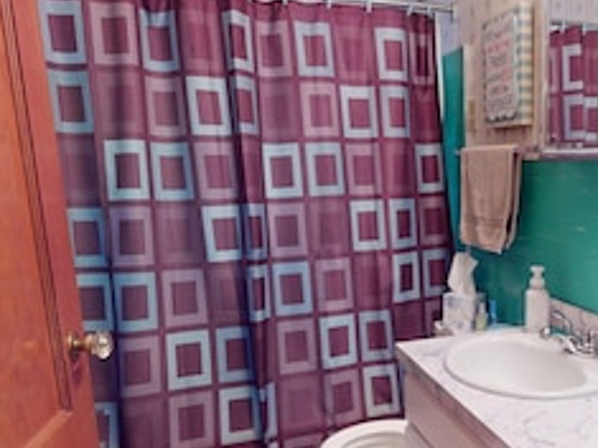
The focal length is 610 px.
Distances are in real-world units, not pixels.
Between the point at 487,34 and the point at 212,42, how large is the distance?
88 cm

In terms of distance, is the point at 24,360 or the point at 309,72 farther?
the point at 309,72

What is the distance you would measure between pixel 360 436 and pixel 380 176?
0.94m

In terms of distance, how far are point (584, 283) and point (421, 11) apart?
4.04ft

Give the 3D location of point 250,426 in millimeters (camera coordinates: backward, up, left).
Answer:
(-2352, -738, 144)

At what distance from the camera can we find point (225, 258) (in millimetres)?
2266

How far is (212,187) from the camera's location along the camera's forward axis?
2.24 m

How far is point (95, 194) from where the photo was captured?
2.21m

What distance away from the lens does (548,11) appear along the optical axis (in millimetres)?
1609

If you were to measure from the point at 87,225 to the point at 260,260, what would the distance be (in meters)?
0.51

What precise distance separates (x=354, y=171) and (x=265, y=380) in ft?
2.66

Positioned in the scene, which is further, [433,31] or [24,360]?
[433,31]

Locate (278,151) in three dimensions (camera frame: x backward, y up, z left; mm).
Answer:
(-2263, 243, 34)

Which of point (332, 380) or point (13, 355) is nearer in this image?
point (13, 355)

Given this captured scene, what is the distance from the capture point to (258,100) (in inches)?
88.2

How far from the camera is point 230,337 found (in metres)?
2.31

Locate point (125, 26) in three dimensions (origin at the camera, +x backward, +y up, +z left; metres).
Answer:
(-2.18, 0.59, 0.46)

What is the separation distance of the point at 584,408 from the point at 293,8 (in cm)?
166

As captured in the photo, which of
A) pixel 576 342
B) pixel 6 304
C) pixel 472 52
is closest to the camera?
pixel 6 304

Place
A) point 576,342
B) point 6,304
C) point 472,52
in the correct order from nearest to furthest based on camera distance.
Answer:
point 6,304 < point 576,342 < point 472,52

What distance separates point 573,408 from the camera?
1.15 m

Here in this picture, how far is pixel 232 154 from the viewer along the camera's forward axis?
7.37ft

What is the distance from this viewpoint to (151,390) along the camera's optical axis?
2272mm
